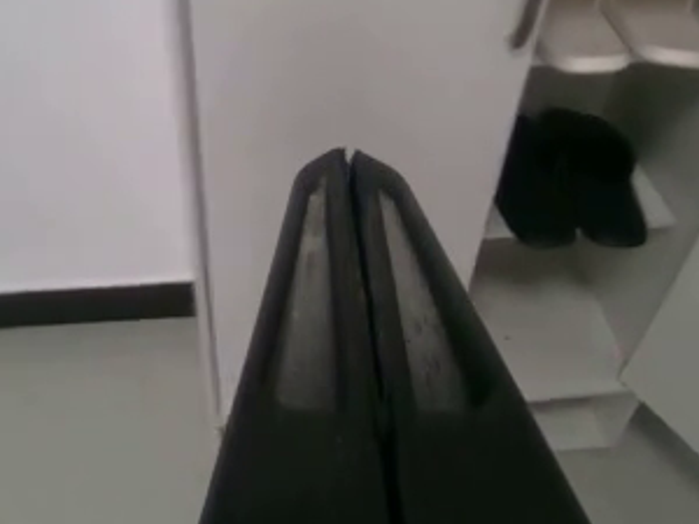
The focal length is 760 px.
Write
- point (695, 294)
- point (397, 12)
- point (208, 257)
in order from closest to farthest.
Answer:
point (397, 12) → point (208, 257) → point (695, 294)

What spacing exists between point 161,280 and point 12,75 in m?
0.36

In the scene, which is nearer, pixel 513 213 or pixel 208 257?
pixel 208 257

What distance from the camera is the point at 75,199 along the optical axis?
0.91m

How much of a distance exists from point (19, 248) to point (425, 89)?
0.64 m

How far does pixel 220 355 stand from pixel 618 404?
0.52m

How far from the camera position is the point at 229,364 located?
730 mm

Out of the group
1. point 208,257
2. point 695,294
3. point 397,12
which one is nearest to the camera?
point 397,12

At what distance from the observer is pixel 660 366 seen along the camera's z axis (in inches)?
34.08

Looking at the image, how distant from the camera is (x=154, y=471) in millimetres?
951

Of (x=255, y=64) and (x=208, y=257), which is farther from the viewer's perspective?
(x=208, y=257)

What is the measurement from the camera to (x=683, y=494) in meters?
1.01

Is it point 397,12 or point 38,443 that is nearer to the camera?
point 397,12

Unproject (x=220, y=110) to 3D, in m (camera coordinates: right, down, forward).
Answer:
(-0.088, -0.103, 0.507)

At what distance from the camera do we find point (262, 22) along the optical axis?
0.46 meters

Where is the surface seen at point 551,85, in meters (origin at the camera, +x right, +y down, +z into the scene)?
(0.234, -0.209, 0.903)

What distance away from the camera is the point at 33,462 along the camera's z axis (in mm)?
941

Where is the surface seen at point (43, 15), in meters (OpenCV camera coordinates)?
(-0.306, -0.247, 0.724)

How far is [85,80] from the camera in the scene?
2.580 ft

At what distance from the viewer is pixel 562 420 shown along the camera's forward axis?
1.03m

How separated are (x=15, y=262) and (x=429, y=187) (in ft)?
2.02

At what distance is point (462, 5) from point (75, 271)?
2.281 feet

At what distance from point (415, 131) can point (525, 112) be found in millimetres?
388
